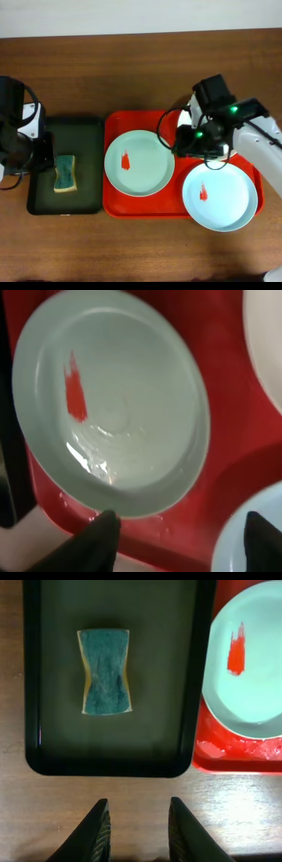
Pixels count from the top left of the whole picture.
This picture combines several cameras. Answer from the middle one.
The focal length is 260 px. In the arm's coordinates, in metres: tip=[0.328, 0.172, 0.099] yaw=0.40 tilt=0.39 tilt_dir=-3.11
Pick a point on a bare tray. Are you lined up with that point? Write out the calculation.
Bare tray: at (245, 454)
Going straight down, the gripper lands at: (231, 438)
Gap right in the image ≈ 0.012 m
Gap up in the image ≈ -0.010 m
Image right, in the arm's axes = (cos(yaw), sin(yaw)) = (cos(0.40), sin(0.40)) = (0.921, 0.389)
Image up, in the arm's axes = (-sin(yaw), cos(yaw)) = (-0.389, 0.921)
Move = gap right × image right + gap up × image up = 0.012 × (0.921, 0.389) + (-0.010) × (-0.389, 0.921) = (0.015, -0.005) m
Goal = tip + move = (0.328, 0.172) + (0.015, -0.005) = (0.343, 0.167) m
Distance to move = √(0.015² + (-0.005)²) = 0.016 m
Lined up (within 0.02 m)? 0.016 < 0.02, so yes
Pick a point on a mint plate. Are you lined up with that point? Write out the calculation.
Mint plate: at (119, 400)
Going straight down, the gripper lands at: (231, 438)
Gap right in the image ≈ -0.097 m
Gap up in the image ≈ 0.023 m
Image right, in the arm's axes = (cos(yaw), sin(yaw)) = (cos(0.40), sin(0.40)) = (0.921, 0.389)
Image up, in the arm's axes = (-sin(yaw), cos(yaw)) = (-0.389, 0.921)
Move = gap right × image right + gap up × image up = -0.097 × (0.921, 0.389) + 0.023 × (-0.389, 0.921) = (-0.098, -0.017) m
Goal = tip + move = (0.328, 0.172) + (-0.098, -0.017) = (0.230, 0.155) m
Distance to move = √((-0.098)² + (-0.017)²) = 0.099 m
Lined up (within 0.02 m)? 0.099 ≥ 0.02, so no
